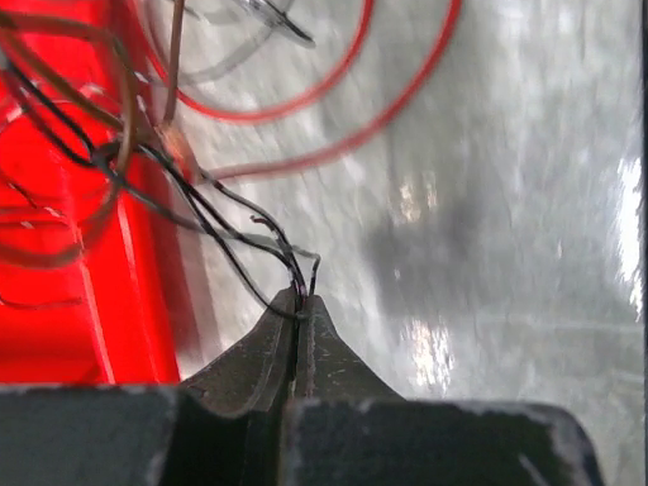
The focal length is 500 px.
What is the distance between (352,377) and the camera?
8.5 cm

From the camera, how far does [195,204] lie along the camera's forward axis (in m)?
0.21

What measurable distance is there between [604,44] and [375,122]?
0.247 feet

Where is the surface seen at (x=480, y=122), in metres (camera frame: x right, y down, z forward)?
(0.053, -0.041, 0.167)

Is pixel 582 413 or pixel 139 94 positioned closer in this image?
pixel 582 413

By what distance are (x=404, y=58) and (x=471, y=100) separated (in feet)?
0.09

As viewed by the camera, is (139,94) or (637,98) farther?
(139,94)

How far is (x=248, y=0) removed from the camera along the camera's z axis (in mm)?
190

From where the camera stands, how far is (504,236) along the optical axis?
0.561 feet

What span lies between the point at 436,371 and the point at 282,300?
8.3cm

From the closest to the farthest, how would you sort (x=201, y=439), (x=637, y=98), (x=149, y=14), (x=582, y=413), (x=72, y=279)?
(x=201, y=439) < (x=637, y=98) < (x=582, y=413) < (x=149, y=14) < (x=72, y=279)

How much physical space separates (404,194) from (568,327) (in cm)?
7.3

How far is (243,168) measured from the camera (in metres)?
0.20

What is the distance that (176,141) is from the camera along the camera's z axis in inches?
8.40

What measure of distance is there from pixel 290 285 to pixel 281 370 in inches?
4.45

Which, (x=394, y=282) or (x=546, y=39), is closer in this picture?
(x=546, y=39)

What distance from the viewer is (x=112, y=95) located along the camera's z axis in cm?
18.0

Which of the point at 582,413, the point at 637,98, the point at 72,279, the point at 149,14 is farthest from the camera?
the point at 72,279

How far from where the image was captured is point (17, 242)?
0.26m

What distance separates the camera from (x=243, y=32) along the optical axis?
0.632ft

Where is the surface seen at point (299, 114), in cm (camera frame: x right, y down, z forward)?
(-0.9, -4.9, 19.0)

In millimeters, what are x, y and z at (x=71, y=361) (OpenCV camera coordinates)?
(-130, 61, 253)

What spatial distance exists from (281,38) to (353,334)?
118 mm
